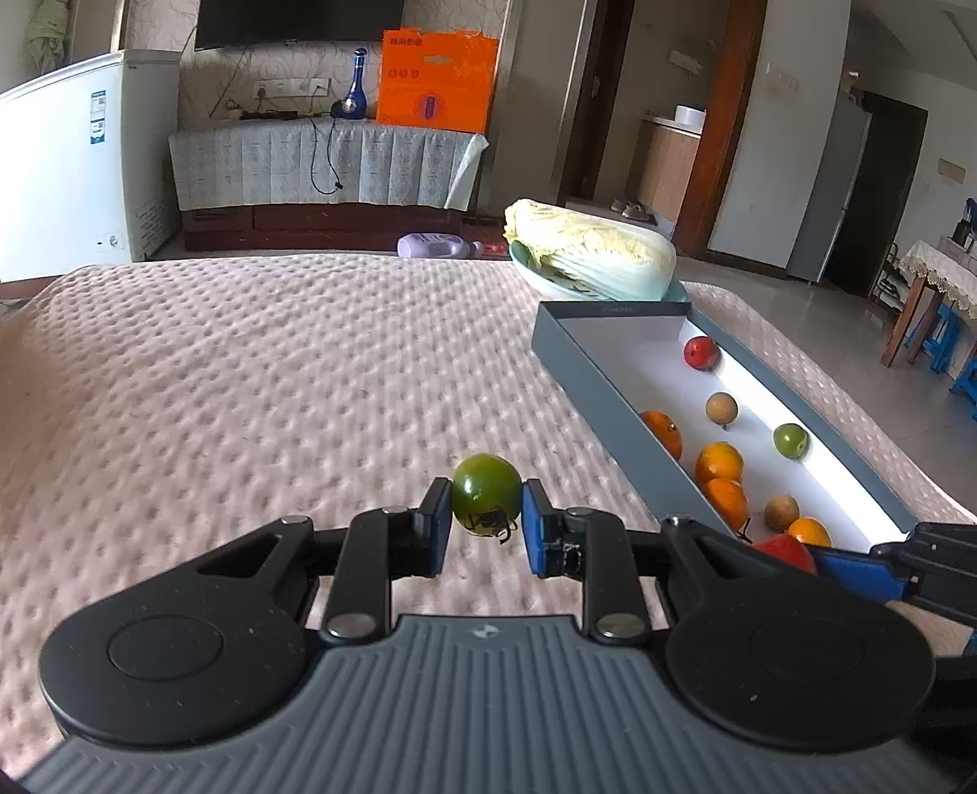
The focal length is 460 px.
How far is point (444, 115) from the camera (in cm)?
146.6
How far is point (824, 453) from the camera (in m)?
0.285
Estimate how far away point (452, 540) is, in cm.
22.0
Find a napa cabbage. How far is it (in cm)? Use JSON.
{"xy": [593, 251], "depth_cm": 45.6}
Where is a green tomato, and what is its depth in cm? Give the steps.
Position in the image: (486, 501)
Edges: (484, 537), (489, 453)
Span in the image = sqrt((489 - 484)**2 + (537 - 453)**2) = 84 px
True span ~ 2.9 cm
Depth = focal length * true span / span in the image = 460 * 2.9 / 84 = 15.9 cm
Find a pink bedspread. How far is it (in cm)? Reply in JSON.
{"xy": [275, 397], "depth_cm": 28.3}
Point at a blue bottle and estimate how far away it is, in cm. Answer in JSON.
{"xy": [356, 86], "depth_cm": 154.0}
